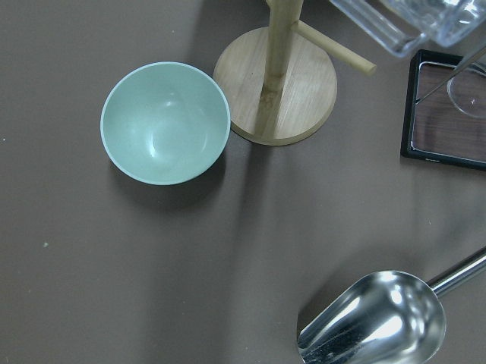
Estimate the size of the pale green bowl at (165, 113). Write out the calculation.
Real size ≈ 13.4 cm
Edge pixels: (100, 123), (229, 123)
Size in the image = 229 - 100 = 129 px
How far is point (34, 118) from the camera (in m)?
0.425
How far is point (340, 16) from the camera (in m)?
0.449
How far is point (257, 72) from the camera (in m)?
0.423
